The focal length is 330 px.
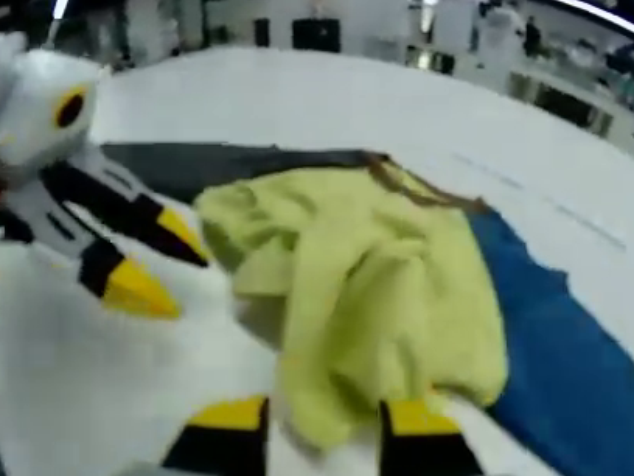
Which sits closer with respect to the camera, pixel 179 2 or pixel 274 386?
pixel 274 386

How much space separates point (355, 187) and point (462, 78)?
221.6 centimetres

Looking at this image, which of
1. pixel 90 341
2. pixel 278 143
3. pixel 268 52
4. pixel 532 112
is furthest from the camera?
pixel 268 52

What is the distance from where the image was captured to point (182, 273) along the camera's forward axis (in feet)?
0.76

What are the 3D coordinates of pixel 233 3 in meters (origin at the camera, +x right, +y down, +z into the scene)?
(-1.322, -3.736, 4.097)

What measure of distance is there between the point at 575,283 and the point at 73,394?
40.3 centimetres

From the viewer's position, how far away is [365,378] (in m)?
0.14

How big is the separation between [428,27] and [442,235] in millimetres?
2579

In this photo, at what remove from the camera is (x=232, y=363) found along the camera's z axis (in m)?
0.17

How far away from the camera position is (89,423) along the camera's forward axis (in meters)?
0.13

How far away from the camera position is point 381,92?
0.67 metres

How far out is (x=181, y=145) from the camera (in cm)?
42.3

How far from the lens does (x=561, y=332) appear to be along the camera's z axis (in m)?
0.19

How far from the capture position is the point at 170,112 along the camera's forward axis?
1.855 ft

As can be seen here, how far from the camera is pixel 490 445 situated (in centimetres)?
13.4

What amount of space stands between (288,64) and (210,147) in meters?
0.68

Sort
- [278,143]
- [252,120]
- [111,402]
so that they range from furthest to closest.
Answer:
[252,120] > [278,143] > [111,402]

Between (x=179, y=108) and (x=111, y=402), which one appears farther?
(x=179, y=108)

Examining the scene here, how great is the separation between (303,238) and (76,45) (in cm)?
600.5

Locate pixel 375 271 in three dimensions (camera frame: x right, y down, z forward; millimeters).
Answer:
(31, 18, 170)

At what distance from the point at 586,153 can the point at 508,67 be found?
173.1cm

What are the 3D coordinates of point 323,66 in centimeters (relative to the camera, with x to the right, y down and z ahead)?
(2.1, -53.6, 91.8)

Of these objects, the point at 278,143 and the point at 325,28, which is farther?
the point at 325,28
